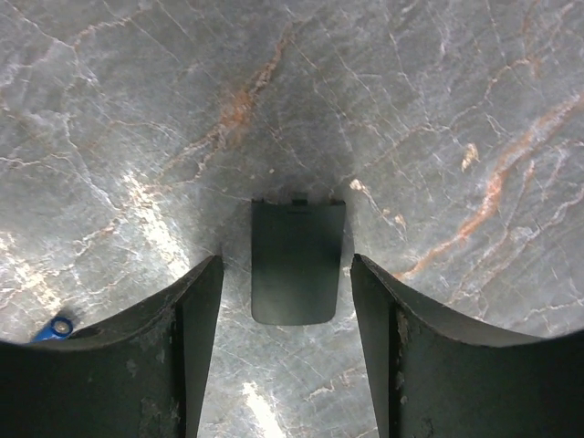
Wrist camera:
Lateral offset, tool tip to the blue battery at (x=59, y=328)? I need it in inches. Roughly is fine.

4 to the left

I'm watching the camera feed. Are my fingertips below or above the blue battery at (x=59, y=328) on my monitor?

above

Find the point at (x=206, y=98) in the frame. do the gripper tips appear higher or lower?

lower

